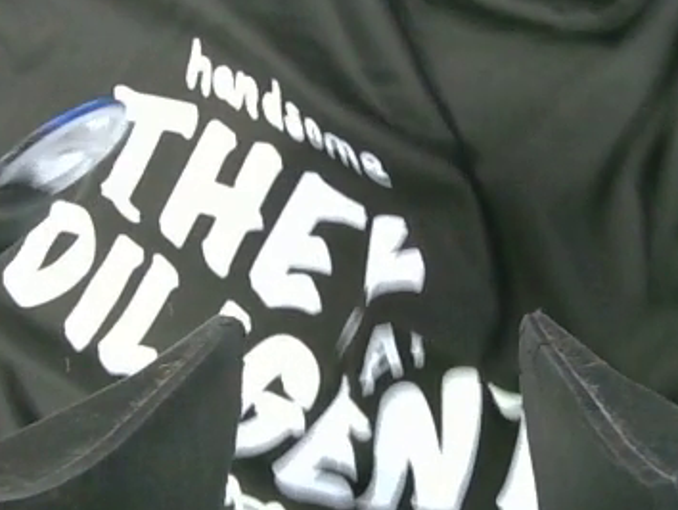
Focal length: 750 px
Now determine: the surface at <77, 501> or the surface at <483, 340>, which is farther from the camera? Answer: the surface at <483, 340>
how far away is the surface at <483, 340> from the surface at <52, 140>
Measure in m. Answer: 0.131 metres
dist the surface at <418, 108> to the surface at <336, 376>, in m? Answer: 0.092 metres
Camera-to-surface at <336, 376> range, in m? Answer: 0.251 metres
